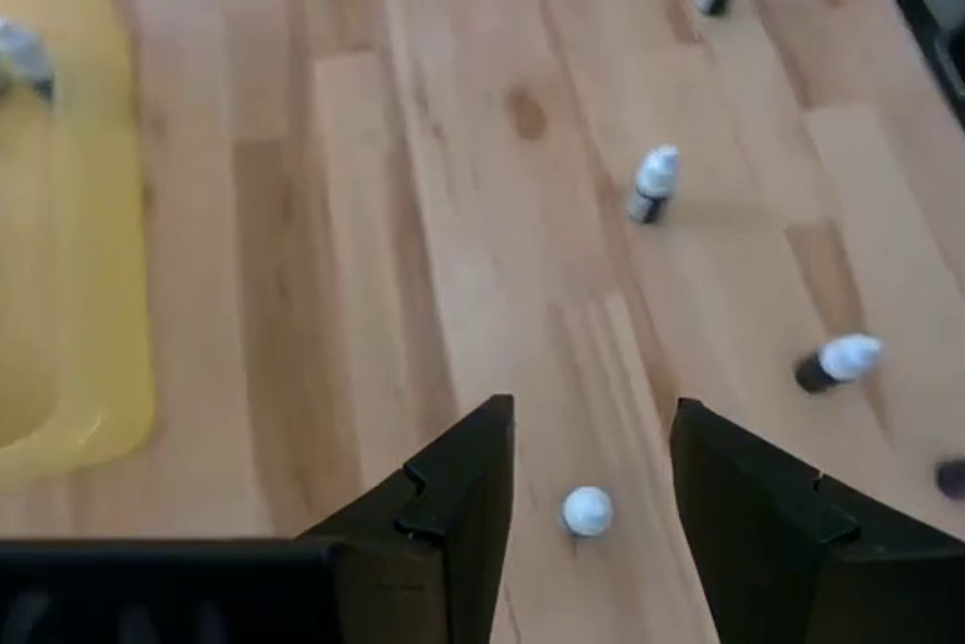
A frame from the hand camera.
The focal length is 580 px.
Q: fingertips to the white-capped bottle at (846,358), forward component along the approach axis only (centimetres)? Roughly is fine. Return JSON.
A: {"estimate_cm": 12}
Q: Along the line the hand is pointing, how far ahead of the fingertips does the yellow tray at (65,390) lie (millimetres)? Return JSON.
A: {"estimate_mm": 85}
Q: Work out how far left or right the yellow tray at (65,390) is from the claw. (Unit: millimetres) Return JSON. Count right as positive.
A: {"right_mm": -182}
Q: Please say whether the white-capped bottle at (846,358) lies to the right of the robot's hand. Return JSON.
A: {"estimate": true}
